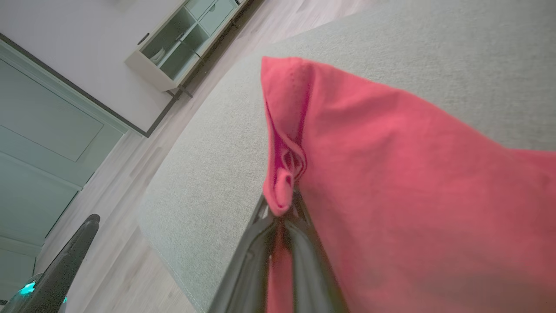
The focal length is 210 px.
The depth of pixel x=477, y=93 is 0.145 m.
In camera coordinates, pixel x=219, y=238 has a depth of 0.245 m.
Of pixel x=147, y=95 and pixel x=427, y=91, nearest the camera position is pixel x=427, y=91.
